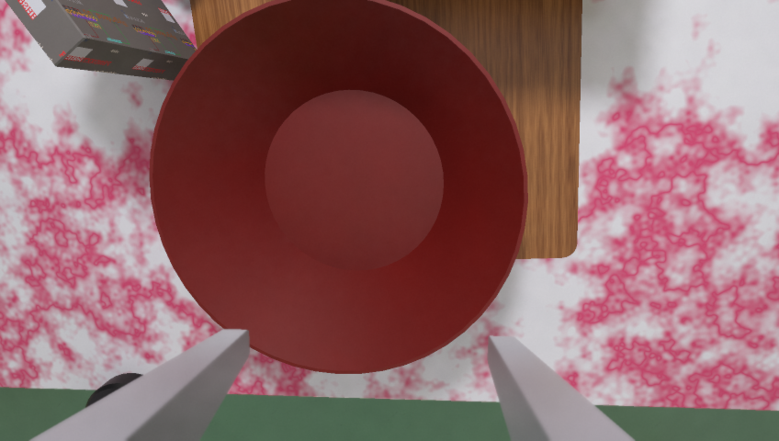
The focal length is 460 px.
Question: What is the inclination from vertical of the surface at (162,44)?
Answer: Around 0°.

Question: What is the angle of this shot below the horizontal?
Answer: Around 75°.

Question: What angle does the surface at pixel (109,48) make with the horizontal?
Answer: Around 89°.

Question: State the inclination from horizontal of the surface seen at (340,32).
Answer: Around 56°.

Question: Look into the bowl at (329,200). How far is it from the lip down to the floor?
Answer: Around 7.4 cm.

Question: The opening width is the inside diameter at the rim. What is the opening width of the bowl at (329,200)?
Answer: Around 24.9 cm.

